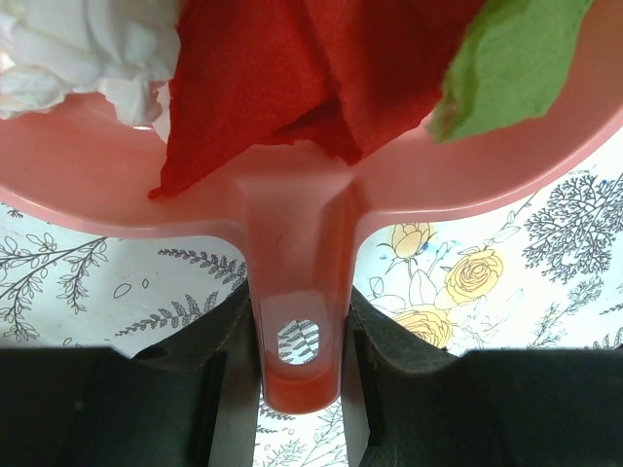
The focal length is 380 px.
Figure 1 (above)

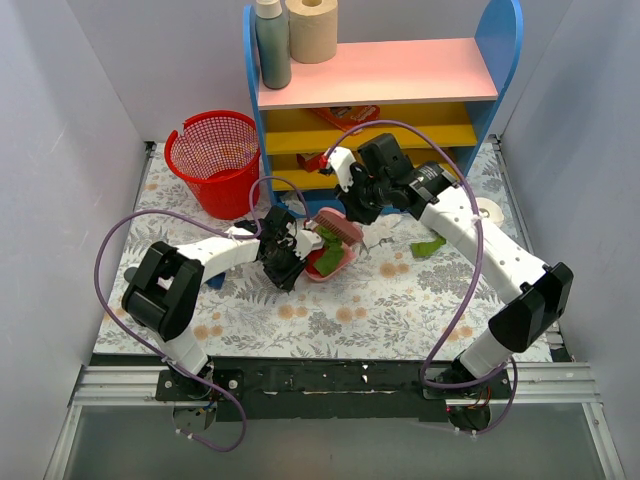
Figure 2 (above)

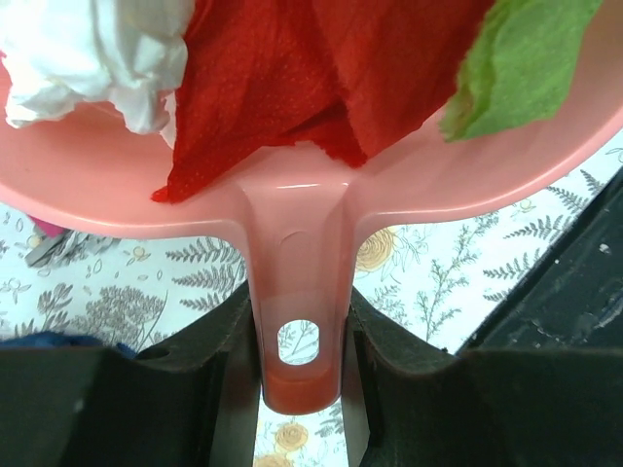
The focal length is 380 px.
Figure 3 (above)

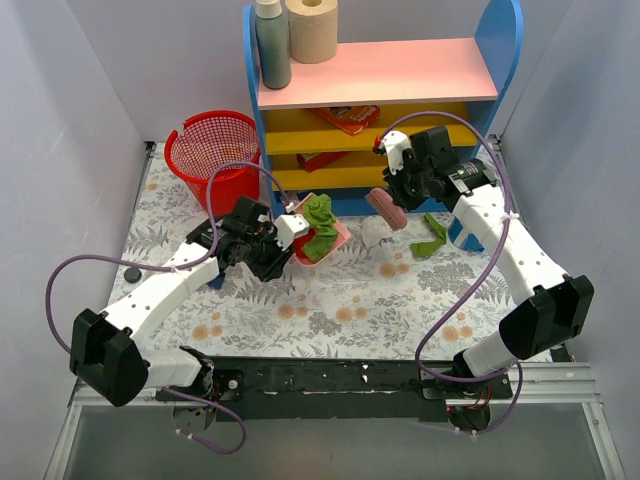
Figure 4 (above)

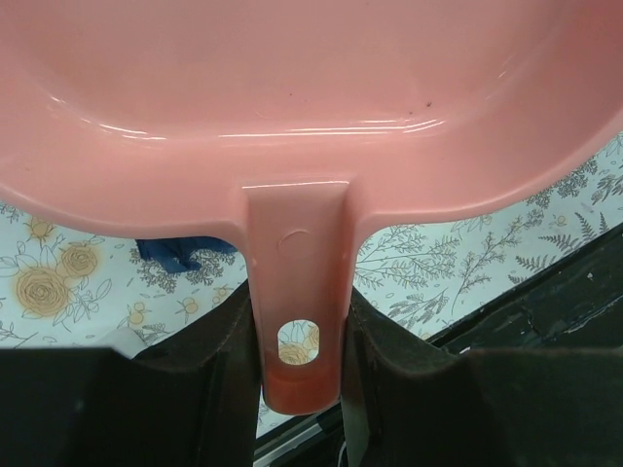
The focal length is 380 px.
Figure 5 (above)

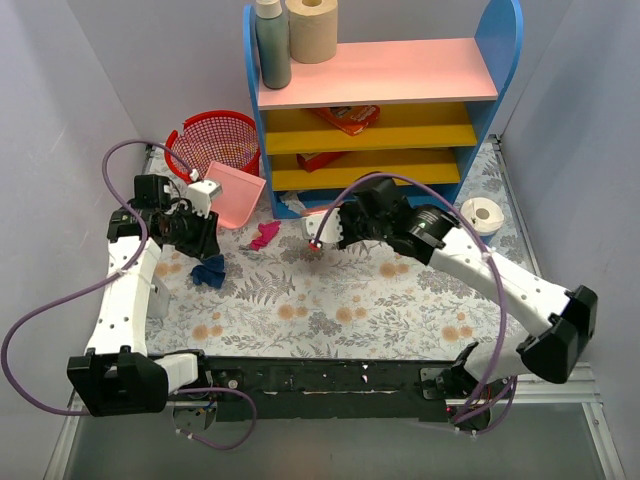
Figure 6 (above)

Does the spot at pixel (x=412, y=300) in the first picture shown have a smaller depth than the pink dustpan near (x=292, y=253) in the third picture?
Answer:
Nope
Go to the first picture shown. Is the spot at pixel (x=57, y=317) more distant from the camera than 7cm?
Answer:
Yep
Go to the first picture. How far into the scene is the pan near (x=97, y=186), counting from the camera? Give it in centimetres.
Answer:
8.5cm
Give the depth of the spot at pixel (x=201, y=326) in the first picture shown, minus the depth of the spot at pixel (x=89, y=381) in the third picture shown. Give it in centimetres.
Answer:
5.9cm
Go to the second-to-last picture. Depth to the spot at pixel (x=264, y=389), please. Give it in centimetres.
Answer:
11.9cm
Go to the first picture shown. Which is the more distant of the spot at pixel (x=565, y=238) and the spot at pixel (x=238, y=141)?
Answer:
The spot at pixel (x=565, y=238)
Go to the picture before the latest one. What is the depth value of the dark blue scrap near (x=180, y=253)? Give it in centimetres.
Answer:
31.3cm
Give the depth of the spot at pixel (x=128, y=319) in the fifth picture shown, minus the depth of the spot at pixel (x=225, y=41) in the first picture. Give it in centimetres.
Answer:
25.7cm
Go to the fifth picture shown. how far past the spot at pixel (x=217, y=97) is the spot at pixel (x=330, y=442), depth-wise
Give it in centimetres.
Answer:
28.4cm
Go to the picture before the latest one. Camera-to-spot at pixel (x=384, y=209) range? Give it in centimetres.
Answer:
8.2cm
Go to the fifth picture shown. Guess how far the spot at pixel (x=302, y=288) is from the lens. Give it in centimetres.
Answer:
10.3cm
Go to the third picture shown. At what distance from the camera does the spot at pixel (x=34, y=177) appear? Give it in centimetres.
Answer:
7.8cm
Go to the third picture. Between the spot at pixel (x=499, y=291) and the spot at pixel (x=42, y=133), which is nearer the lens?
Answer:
The spot at pixel (x=42, y=133)
